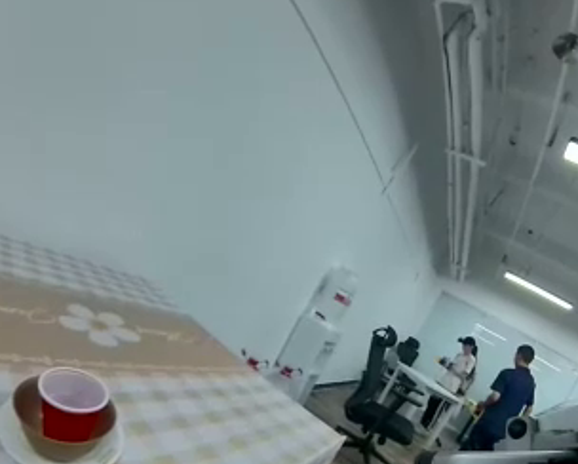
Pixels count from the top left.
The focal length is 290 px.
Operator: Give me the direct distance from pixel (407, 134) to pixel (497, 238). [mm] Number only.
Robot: 3101
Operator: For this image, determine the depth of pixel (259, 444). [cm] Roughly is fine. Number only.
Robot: 42
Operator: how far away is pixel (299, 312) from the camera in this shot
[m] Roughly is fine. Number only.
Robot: 2.20
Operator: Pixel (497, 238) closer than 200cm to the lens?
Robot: no
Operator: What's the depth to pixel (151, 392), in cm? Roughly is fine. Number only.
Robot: 43
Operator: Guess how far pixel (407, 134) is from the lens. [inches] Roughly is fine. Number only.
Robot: 96
